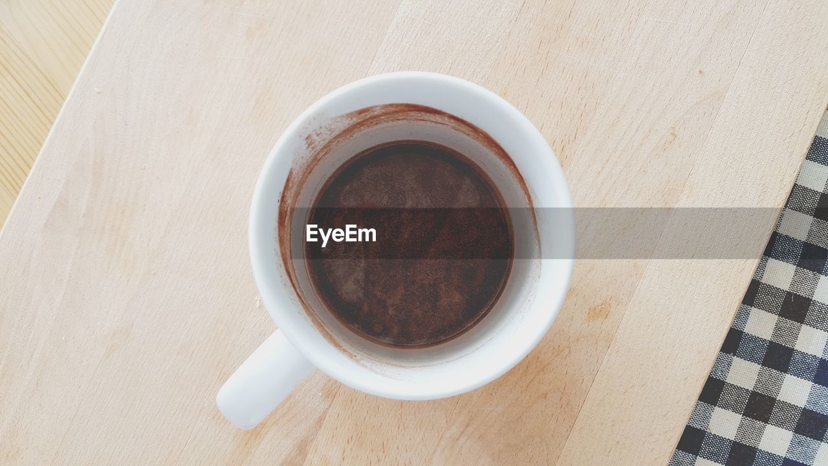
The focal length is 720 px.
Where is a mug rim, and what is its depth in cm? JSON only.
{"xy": [271, 238], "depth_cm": 20.0}
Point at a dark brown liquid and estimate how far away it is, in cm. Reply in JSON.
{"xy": [411, 244], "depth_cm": 24.0}
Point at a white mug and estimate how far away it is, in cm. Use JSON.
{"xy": [318, 325], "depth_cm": 21.1}
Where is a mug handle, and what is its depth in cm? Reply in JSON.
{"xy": [262, 381], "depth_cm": 20.5}
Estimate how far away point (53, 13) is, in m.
0.322
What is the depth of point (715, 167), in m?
0.248
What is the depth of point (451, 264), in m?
0.242
